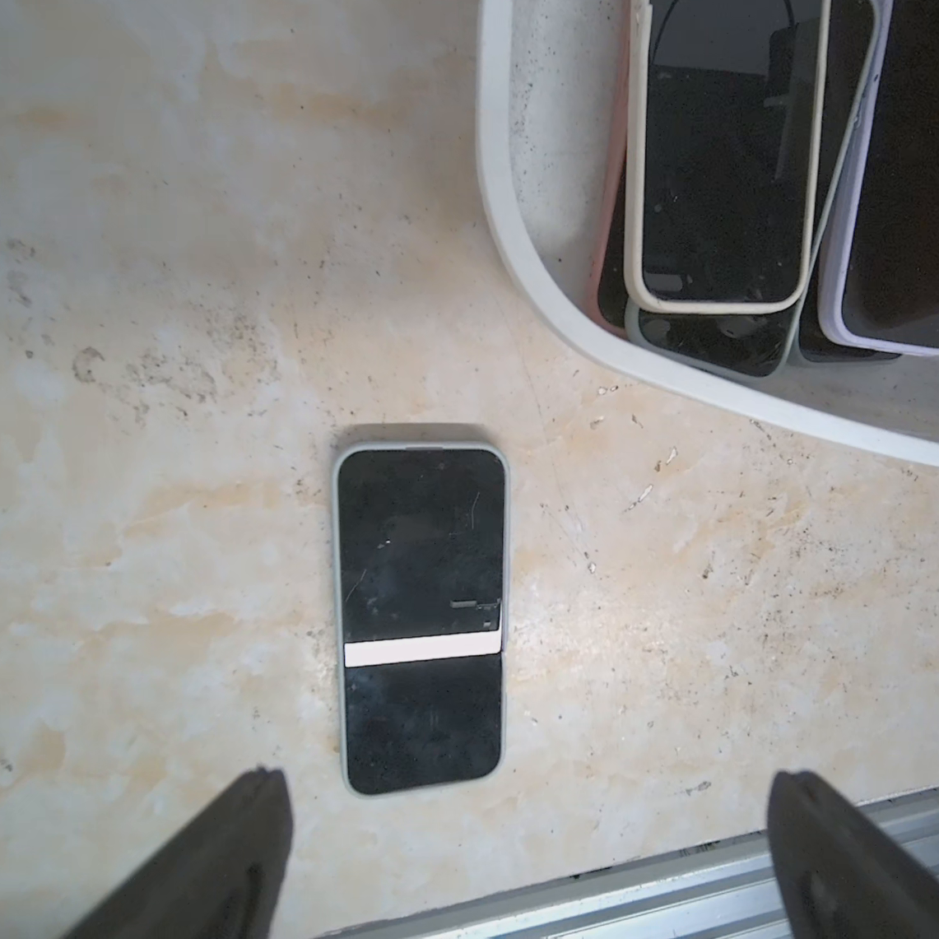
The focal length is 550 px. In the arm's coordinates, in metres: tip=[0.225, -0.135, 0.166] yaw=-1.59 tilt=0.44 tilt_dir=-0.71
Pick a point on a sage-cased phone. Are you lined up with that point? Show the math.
Sage-cased phone: pixel (422, 611)
Spot straight below the gripper: (410, 549)
Gap right in the image ≈ 0.005 m
Gap up in the image ≈ -0.027 m
Image right, in the arm's axes = (cos(yaw), sin(yaw)) = (cos(-1.59), sin(-1.59)) = (-0.019, -1.000)
Image up, in the arm's axes = (-sin(yaw), cos(yaw)) = (1.000, -0.019)
Move = gap right · image right + gap up · image up = 0.005 · (-0.019, -1.000) + (-0.027) · (1.000, -0.019) = (-0.027, -0.004) m
New position = tip + move = (0.225, -0.135) + (-0.027, -0.004) = (0.198, -0.139) m
Length of the move = √((-0.027)² + (-0.004)²) = 0.027 m
Lined up (within 0.02 m)? 0.027 ≥ 0.02, so no
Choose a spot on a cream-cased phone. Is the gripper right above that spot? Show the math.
Cream-cased phone: pixel (726, 137)
Spot straight below the gripper: (410, 549)
Gap right in the image ≈ 0.113 m
Gap up in the image ≈ 0.147 m
Image right, in the arm's axes = (cos(yaw), sin(yaw)) = (cos(-1.59), sin(-1.59)) = (-0.019, -1.000)
Image up, in the arm's axes = (-sin(yaw), cos(yaw)) = (1.000, -0.019)
Move = gap right · image right + gap up · image up = 0.113 · (-0.019, -1.000) + 0.147 · (1.000, -0.019) = (0.145, -0.116) m
New position = tip + move = (0.225, -0.135) + (0.145, -0.116) = (0.370, -0.251) m
Length of the move = √(0.145² + (-0.116)²) = 0.186 m
Lined up (within 0.02 m)? 0.186 ≥ 0.02, so no
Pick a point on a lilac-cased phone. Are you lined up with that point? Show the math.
Lilac-cased phone: pixel (899, 164)
Spot straight below the gripper: (410, 549)
Gap right in the image ≈ 0.195 m
Gap up in the image ≈ 0.146 m
Image right, in the arm's axes = (cos(yaw), sin(yaw)) = (cos(-1.59), sin(-1.59)) = (-0.019, -1.000)
Image up, in the arm's axes = (-sin(yaw), cos(yaw)) = (1.000, -0.019)
Move = gap right · image right + gap up · image up = 0.195 · (-0.019, -1.000) + 0.146 · (1.000, -0.019) = (0.142, -0.198) m
New position = tip + move = (0.225, -0.135) + (0.142, -0.198) = (0.367, -0.333) m
Length of the move = √(0.142² + (-0.198)²) = 0.244 m
Lined up (within 0.02 m)? 0.244 ≥ 0.02, so no
